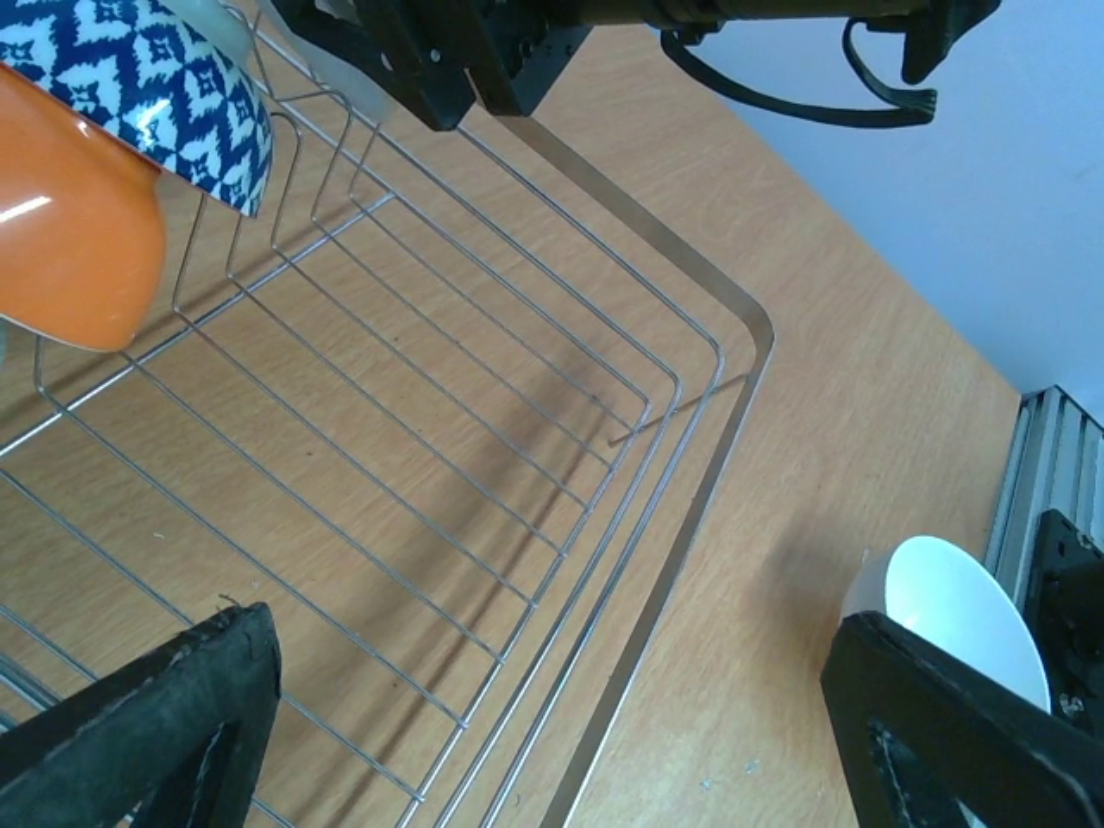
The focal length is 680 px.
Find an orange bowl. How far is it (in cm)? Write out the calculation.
Location: (81, 225)
Edge pixels: (82, 119), (82, 345)
Apparent size = 345 - 119 = 226 px
Actual size ≈ 6.8 cm
Distance from the camera = focal length × actual size / apparent size = 680 × 6.8 / 226 = 20.5 cm
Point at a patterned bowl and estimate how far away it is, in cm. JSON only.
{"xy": [125, 61], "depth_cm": 20.1}
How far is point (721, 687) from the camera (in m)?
0.35
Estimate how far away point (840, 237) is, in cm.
67.9
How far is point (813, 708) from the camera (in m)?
0.37
